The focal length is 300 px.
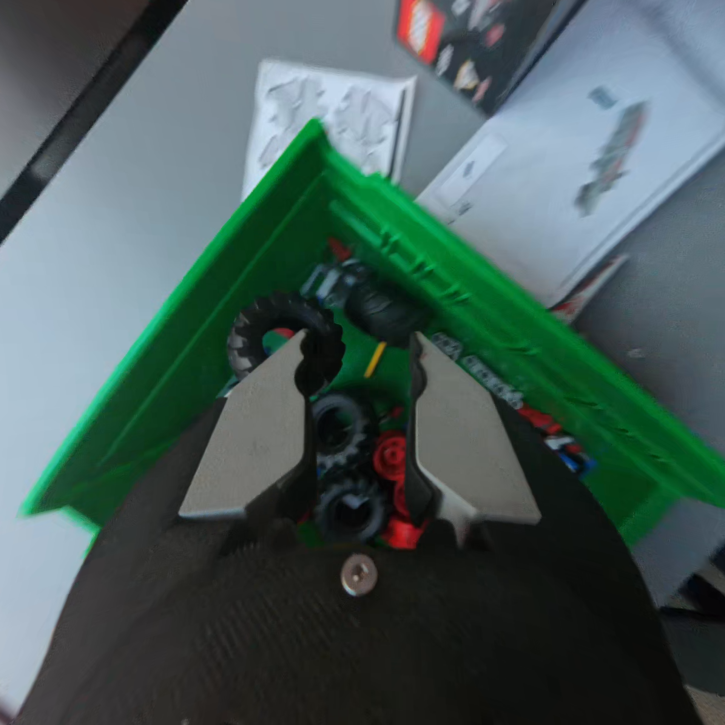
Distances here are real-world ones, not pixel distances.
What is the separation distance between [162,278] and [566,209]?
0.989ft

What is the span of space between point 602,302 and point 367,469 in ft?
0.712

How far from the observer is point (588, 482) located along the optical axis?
0.228 m

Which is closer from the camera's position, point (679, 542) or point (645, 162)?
point (645, 162)

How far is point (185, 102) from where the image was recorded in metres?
0.219

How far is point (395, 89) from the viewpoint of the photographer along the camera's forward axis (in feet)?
0.715

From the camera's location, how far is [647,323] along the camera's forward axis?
0.765ft

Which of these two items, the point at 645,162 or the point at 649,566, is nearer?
the point at 645,162

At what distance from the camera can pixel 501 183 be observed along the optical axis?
0.221 m

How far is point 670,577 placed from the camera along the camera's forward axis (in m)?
0.249

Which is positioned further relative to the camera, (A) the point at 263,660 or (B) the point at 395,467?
(B) the point at 395,467

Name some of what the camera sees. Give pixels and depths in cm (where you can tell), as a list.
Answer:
- sticker sheet (333, 118): 22.0 cm
- yellow pin (374, 359): 22.6 cm
- partly built chassis (345, 286)

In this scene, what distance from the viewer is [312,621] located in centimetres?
4.5

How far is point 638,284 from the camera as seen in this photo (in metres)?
0.231

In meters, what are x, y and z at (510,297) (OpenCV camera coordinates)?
(0.064, -0.028, 0.132)

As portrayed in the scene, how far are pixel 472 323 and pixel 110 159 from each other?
0.927ft

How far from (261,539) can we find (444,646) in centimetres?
4.1

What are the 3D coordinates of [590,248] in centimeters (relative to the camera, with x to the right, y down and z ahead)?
(16.5, -8.3, 22.1)
